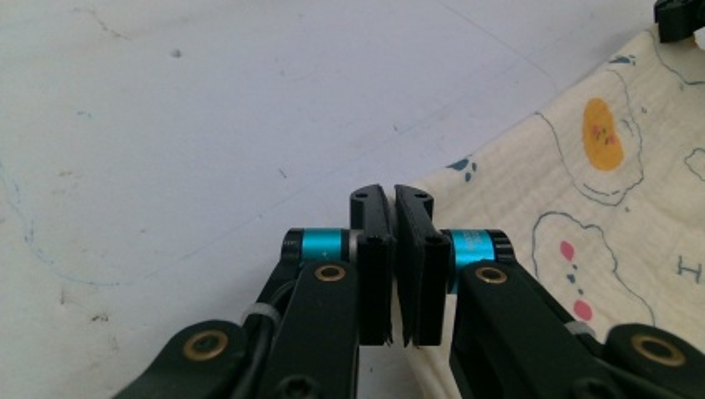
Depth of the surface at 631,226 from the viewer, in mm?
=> 176
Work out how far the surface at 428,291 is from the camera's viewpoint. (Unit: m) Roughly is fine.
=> 0.08
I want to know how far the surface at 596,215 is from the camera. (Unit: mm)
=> 176
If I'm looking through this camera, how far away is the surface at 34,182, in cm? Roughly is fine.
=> 14
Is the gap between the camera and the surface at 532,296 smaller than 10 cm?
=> yes
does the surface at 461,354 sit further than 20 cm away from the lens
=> no
